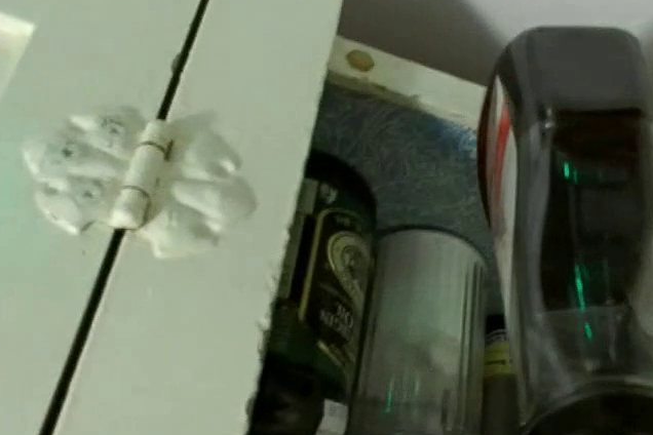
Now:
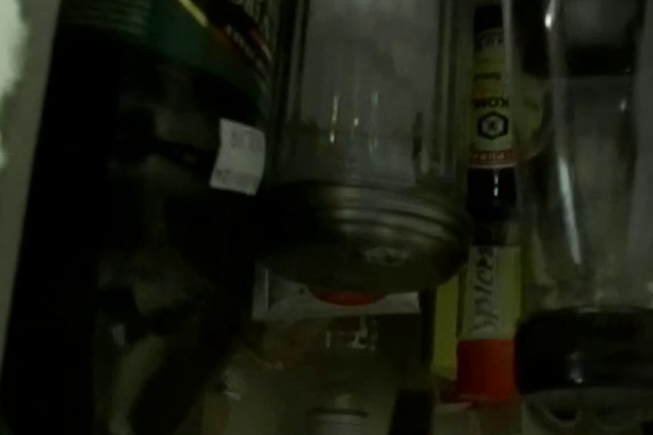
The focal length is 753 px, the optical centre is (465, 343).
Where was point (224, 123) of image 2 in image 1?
[326, 402]
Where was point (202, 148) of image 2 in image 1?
[312, 417]
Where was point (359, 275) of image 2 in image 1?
out of view
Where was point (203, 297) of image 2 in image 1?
out of view
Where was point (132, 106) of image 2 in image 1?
[275, 392]
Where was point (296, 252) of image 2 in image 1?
out of view
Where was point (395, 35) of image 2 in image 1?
[432, 341]
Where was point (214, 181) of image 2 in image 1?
out of view
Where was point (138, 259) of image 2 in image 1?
out of view
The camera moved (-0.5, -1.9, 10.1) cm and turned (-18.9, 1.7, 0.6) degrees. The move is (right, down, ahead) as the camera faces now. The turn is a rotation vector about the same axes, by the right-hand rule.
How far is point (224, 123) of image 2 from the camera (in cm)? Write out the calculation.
Match in image 1: (326, 402)
Lens distortion: small
With the camera's turn undone = (326, 402) rotated by (18.9, -1.7, -0.6) degrees = (297, 151)
Disparity in x = 297 - 224 = 73 px
Pixels from centre = 297 - 465 = -168 px
Depth = (focal length * move right - pixels from centre * move ahead) / disparity = (753 * (-0.5) - (-168) * 10.1) / 73 = (-376.5 - (-1696.8)) / 73 = 1320.3 / 73 = 18.1 cm
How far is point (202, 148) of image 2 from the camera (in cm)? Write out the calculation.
Match in image 1: (312, 417)
Lens distortion: small
With the camera's turn undone = (312, 417) rotated by (18.9, -1.7, -0.6) degrees = (284, 167)
Disparity in x = 284 - 202 = 82 px
Pixels from centre = 284 - 465 = -181 px
Depth = (focal length * move right - pixels from centre * move ahead) / disparity = (753 * (-0.5) - (-181) * 10.1) / 82 = (-376.5 - (-1828.1)) / 82 = 1451.6 / 82 = 17.7 cm
